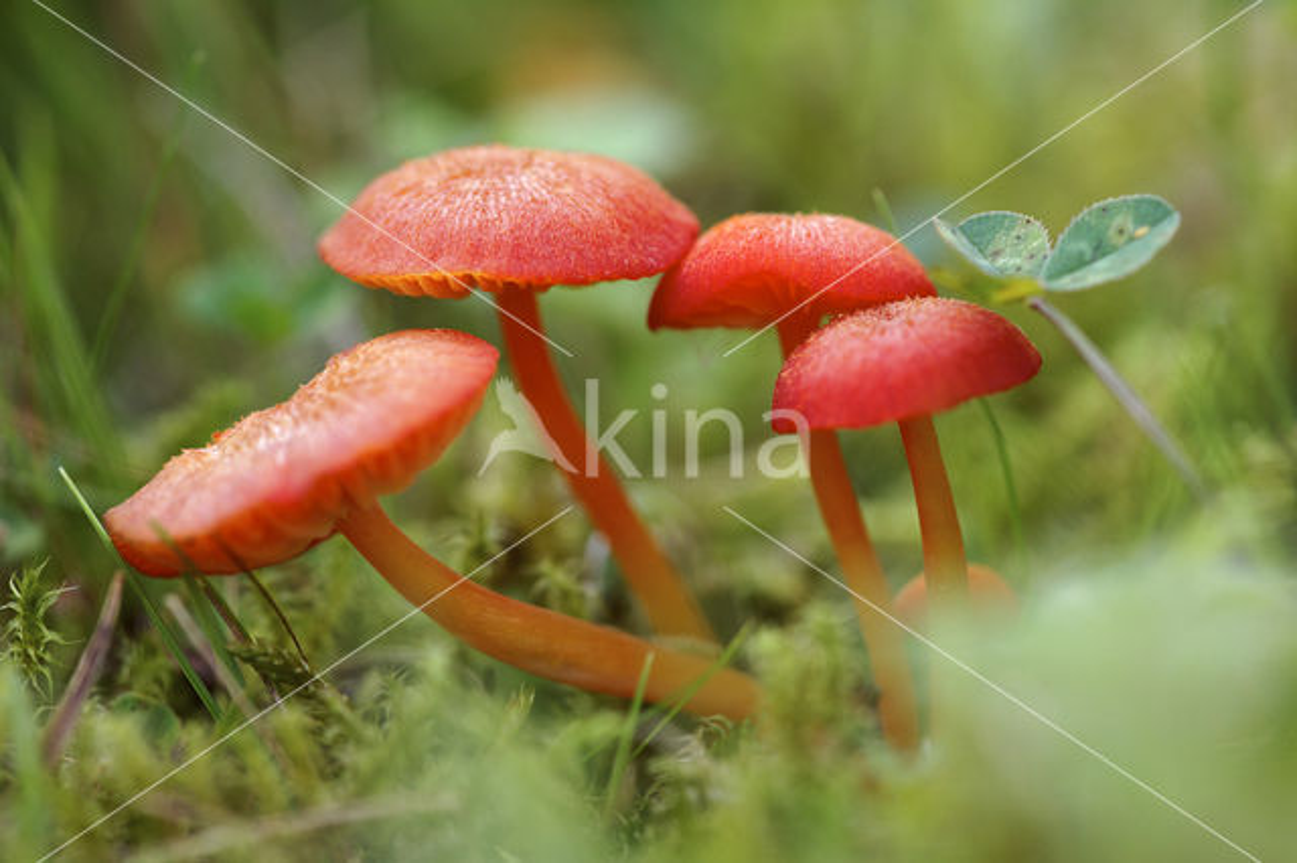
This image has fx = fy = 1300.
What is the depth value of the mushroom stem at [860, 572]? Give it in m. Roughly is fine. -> About 0.10 m
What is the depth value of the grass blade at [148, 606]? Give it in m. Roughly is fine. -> About 0.09 m
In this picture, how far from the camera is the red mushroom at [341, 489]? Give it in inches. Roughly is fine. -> About 3 in
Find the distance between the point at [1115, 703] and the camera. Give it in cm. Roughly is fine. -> About 7 cm
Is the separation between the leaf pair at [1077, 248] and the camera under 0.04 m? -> No
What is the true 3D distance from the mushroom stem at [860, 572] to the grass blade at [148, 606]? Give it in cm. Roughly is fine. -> About 5 cm
